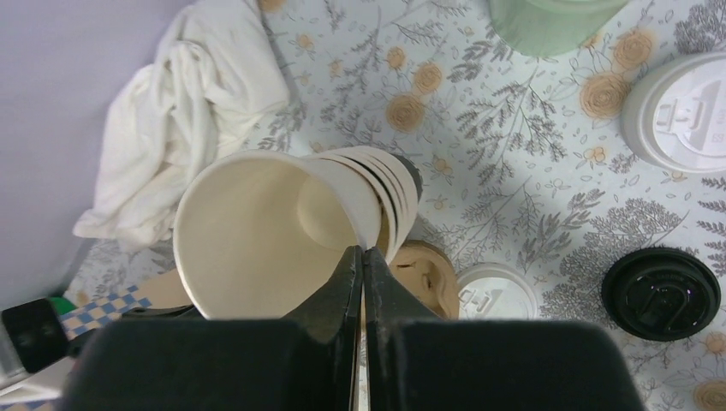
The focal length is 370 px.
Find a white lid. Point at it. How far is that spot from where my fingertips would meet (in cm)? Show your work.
Where the fingertips would meet: at (364, 255), depth ≈ 14.9 cm
White lid: at (689, 117), depth ≈ 27.1 cm
Ahead = object depth − fingertip depth = 27.1 − 14.9 = 12.2 cm
Right of the fingertips ≈ 24.0 cm
Down from the fingertips ≈ -8.7 cm
Straight-line distance = √(ahead² + right² + down²) = √(12.2² + 24.0² + (-8.7)²) = 28.3 cm
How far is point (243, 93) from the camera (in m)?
0.391
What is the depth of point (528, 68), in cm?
34.2
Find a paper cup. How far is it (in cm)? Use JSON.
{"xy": [255, 265], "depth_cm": 19.6}
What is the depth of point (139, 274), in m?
0.558
